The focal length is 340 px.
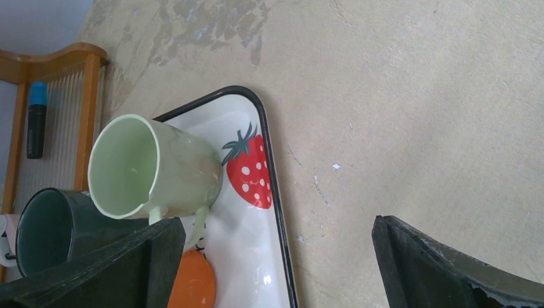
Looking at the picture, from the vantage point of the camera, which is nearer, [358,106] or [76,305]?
[76,305]

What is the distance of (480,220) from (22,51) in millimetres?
629

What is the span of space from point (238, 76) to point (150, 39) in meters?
0.16

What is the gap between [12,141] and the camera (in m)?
0.52

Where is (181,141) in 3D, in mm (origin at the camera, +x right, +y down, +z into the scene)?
(-79, -11, 305)

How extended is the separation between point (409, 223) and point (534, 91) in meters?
0.13

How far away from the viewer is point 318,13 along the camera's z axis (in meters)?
0.33

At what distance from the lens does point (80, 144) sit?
1.408 feet

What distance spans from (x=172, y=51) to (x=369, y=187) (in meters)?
0.29

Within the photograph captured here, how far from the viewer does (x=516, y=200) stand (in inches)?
8.62

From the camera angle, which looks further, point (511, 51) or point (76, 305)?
point (511, 51)

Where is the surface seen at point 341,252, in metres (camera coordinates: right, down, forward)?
(0.058, 0.082, 0.272)

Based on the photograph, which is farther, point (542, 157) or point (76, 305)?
point (542, 157)

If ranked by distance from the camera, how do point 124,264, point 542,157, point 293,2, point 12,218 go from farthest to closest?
point 12,218 > point 293,2 > point 542,157 > point 124,264

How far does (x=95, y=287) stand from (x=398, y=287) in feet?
0.31

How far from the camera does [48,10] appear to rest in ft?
1.73

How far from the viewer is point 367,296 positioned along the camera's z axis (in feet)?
0.84

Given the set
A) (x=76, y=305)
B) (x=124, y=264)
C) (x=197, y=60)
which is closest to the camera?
(x=76, y=305)

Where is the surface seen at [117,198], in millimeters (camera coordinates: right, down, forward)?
(-136, 40, 306)

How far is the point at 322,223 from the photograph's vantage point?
0.28 m

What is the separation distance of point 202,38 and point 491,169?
32.6cm

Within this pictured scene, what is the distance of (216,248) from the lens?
0.33 m

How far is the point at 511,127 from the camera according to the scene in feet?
0.75
